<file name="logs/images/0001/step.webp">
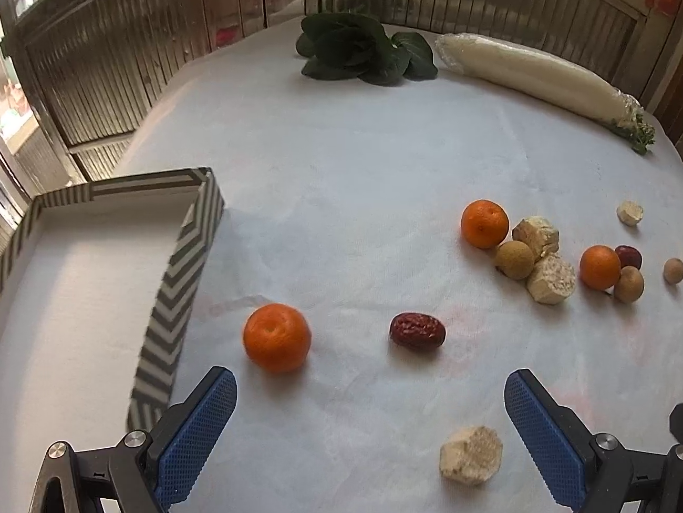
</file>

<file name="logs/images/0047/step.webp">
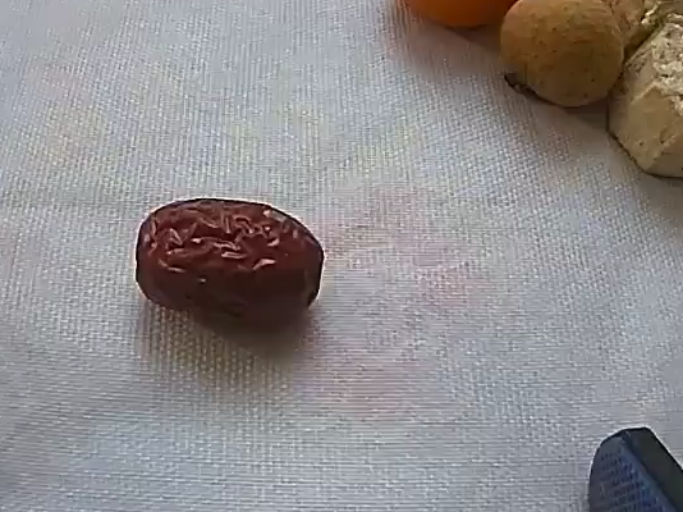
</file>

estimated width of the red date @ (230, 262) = 0.7 in
